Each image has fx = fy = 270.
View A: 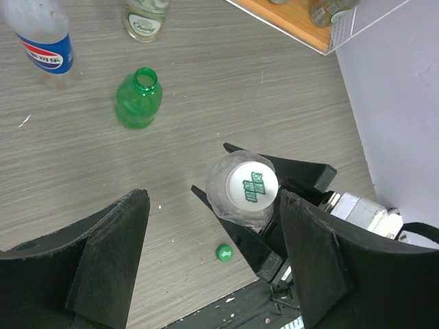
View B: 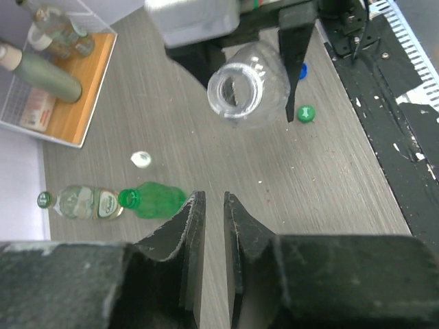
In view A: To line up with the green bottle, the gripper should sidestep left.
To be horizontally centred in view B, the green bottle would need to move right.
